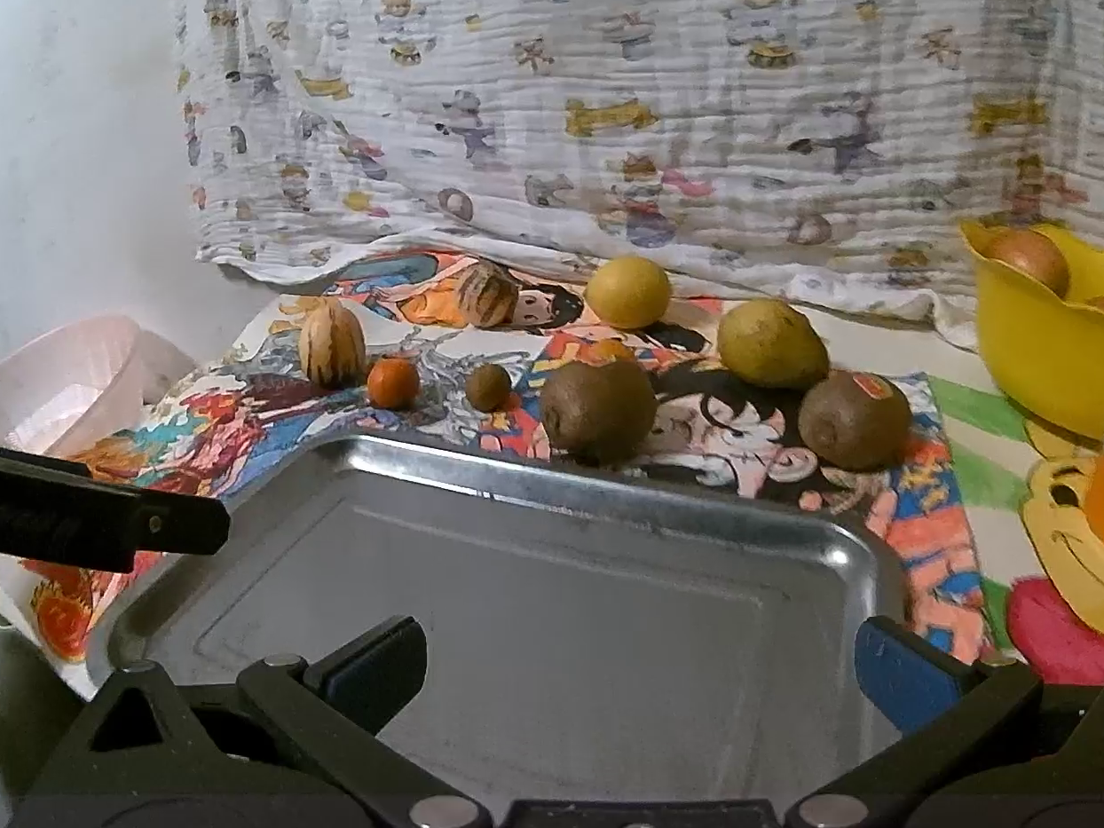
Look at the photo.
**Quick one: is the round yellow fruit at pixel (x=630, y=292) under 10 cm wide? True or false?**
True.

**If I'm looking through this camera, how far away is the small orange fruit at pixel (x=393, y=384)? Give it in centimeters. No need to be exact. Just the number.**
39

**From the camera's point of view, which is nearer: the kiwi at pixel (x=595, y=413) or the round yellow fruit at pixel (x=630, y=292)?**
kiwi

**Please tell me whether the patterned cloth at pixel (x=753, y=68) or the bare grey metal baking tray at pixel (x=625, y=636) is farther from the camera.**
patterned cloth

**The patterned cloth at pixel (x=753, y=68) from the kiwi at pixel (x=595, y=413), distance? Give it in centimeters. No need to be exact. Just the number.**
31

